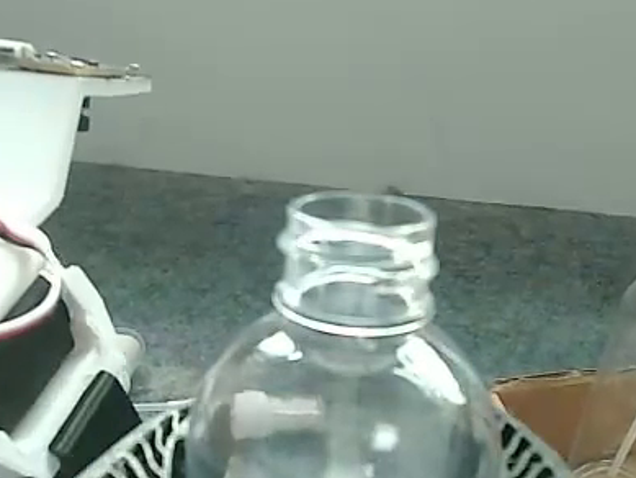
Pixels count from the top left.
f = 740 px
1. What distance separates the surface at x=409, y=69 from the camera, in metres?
~0.434 m
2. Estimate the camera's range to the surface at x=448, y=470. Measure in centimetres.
~9.9 cm
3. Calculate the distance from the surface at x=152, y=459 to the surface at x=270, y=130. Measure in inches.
~14.7 in
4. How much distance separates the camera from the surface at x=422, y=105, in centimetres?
~44.4 cm
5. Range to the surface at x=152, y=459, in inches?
~4.2 in
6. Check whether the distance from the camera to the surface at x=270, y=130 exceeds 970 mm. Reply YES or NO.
NO
